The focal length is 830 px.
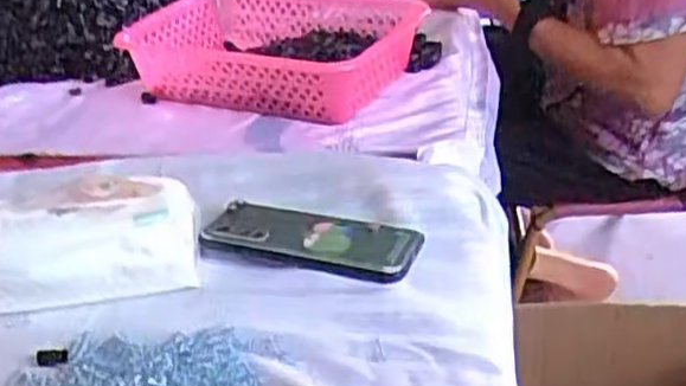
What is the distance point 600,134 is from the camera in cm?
107.0

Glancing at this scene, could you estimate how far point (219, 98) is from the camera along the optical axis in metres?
0.858

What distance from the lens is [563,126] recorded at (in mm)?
1104

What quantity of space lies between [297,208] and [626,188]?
55.4cm

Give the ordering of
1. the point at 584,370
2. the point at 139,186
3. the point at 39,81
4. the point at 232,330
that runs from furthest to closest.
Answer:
the point at 584,370 > the point at 39,81 > the point at 139,186 > the point at 232,330

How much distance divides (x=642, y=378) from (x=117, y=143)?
2.278ft

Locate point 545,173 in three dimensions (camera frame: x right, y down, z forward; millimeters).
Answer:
(252, -25, 1056)

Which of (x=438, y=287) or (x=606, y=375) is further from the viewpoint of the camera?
(x=606, y=375)

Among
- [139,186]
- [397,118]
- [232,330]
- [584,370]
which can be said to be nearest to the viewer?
[232,330]

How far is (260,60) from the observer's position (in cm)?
80.0

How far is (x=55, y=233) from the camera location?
576 millimetres

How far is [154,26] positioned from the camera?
91.0cm

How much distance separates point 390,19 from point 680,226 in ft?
2.310

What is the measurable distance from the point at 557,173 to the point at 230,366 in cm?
65.6

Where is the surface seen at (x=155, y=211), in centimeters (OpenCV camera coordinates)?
(-13.2, 1.3, 58.1)

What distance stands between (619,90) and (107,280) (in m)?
0.669

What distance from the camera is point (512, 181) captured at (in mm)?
1040

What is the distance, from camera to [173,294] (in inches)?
23.38

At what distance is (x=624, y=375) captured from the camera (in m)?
1.058

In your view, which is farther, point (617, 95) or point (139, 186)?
point (617, 95)

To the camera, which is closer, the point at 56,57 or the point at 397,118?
the point at 397,118

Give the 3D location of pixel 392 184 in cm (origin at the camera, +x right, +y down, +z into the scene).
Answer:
(4.0, -0.7, 67.7)

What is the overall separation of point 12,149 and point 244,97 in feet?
0.802
